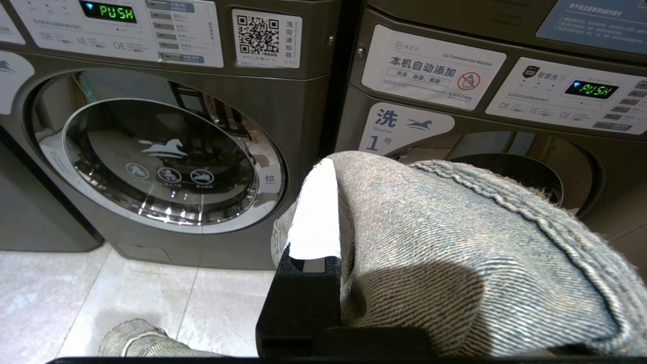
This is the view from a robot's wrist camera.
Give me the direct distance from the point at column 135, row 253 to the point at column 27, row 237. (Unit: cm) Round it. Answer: 33 cm
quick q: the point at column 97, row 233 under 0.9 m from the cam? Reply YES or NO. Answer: NO
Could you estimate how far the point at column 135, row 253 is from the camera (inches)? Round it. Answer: 45 in
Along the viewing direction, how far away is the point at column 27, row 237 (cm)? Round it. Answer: 107 cm
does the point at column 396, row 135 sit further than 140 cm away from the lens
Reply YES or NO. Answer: NO
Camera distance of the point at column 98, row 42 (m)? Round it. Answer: 0.50 m
